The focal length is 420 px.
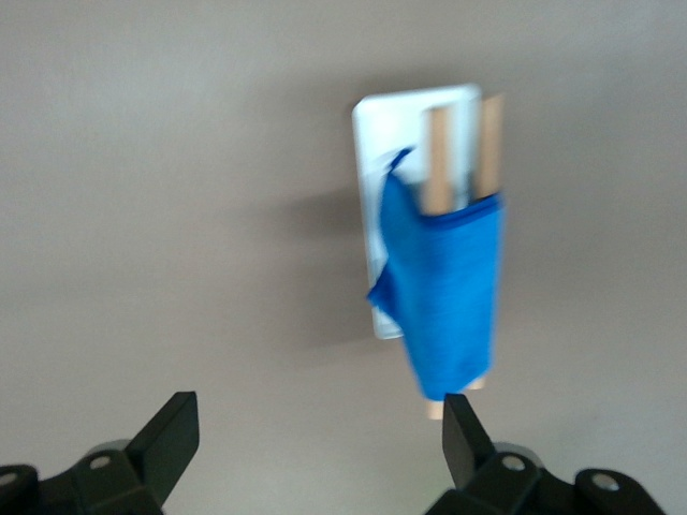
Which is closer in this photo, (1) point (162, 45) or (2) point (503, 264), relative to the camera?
(1) point (162, 45)

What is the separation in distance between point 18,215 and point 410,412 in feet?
1.490

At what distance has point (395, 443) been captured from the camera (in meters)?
0.517

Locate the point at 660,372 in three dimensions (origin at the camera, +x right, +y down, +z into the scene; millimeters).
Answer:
(386, 136, 507)

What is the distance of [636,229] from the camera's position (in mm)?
430

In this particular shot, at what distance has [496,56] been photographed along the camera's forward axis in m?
0.357

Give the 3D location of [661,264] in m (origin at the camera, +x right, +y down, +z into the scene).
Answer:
(0.343, 0.003, 0.449)

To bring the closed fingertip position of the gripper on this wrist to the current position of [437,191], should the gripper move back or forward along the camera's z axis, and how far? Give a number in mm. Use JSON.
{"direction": "forward", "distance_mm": 99}

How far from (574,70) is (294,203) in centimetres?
27.8

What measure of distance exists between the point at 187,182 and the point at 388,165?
0.184m

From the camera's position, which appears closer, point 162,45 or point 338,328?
point 162,45

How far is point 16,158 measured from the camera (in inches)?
14.06

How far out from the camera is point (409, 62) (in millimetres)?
354

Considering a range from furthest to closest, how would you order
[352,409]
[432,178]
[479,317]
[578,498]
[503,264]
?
[352,409], [503,264], [479,317], [432,178], [578,498]

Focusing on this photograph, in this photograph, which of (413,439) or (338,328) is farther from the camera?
(413,439)

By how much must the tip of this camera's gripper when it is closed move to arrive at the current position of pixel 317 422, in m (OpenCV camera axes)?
(-0.025, 0.128, 0.330)

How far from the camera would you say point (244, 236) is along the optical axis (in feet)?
1.313

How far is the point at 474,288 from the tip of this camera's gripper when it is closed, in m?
0.180

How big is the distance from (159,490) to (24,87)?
0.367m

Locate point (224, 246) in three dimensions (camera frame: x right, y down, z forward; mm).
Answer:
(-118, -15, 403)

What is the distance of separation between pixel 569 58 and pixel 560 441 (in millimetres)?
457

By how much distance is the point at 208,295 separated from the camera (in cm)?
42.1

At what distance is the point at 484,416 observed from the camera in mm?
512

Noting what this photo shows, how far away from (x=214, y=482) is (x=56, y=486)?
47.7cm

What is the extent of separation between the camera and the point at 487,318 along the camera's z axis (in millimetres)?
326

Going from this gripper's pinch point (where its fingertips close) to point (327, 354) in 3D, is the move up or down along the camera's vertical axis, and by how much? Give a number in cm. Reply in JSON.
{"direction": "down", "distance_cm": 4.0}

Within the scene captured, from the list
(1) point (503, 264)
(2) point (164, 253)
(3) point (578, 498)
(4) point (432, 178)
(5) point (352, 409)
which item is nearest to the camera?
(3) point (578, 498)
